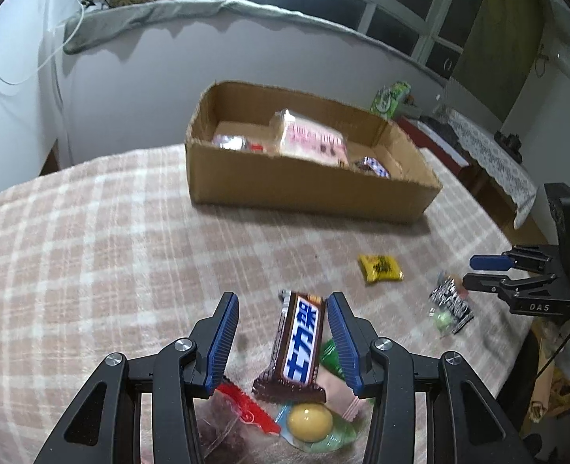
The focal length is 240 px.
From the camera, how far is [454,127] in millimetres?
971

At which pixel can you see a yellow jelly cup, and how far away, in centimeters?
(310, 421), 10.4 centimeters

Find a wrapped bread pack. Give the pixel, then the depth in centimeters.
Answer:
(312, 141), 24.9 centimeters

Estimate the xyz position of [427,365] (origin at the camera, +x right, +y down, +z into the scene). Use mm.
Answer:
(52, 48, 67)

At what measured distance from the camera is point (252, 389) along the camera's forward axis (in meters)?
0.123

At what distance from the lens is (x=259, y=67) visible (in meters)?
0.572

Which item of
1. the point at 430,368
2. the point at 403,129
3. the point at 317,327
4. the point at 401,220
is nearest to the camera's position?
the point at 430,368

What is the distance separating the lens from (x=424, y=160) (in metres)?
0.253

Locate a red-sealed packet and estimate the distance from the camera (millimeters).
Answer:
(245, 408), 104 millimeters

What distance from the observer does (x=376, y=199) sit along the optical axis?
0.718ft

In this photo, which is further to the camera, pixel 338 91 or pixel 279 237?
pixel 338 91

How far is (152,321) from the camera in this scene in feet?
0.443

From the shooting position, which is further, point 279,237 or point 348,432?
point 279,237

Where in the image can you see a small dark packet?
(231, 142)

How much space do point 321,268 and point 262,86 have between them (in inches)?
9.39

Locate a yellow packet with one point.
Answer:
[381, 267]

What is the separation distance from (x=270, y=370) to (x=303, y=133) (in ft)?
0.740

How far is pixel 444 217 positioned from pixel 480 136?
104.0 centimetres

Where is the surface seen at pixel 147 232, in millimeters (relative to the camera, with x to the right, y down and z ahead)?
(-112, 0, 176)

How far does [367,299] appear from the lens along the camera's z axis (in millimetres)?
186

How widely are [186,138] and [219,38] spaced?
0.519m

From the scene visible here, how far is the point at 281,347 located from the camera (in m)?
0.128

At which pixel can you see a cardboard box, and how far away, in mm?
(308, 188), 201 mm
